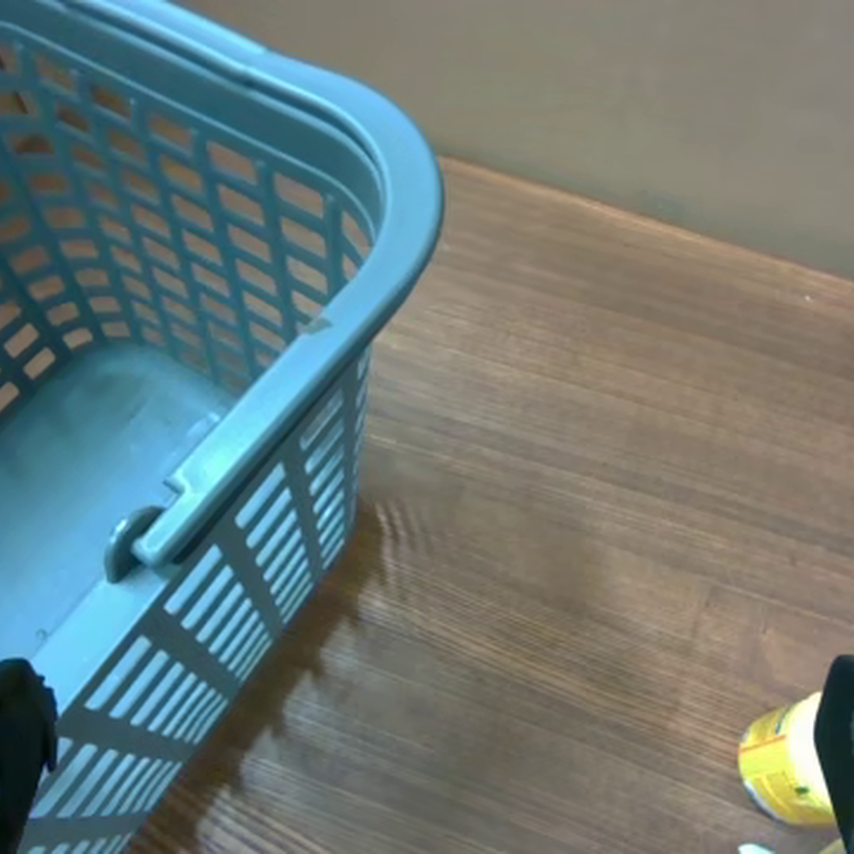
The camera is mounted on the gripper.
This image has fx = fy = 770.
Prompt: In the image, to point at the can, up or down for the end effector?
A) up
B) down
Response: B

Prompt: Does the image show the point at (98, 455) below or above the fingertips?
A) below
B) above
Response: B

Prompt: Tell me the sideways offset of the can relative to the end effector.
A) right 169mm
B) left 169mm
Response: A

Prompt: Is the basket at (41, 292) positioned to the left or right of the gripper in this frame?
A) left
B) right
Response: A

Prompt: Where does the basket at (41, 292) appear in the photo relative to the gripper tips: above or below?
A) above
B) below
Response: A

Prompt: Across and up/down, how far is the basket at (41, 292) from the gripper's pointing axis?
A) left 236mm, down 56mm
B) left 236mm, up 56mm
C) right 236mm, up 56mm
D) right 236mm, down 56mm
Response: A

